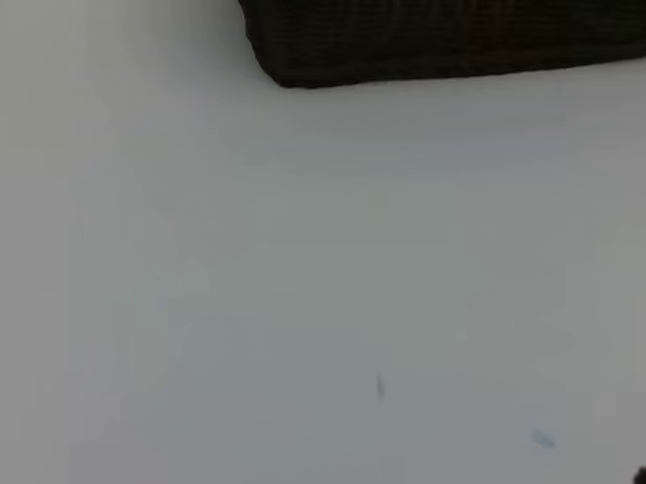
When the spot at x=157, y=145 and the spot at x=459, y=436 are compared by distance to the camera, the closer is the spot at x=459, y=436.
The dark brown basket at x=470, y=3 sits 19.3in from the camera.
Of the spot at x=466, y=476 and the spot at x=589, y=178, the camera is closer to the spot at x=466, y=476.
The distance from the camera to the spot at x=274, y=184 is 19.2in.
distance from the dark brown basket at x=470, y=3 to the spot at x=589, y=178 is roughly 4.2in
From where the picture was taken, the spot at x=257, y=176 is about 19.3in away.
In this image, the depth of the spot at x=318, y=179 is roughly 19.4in.
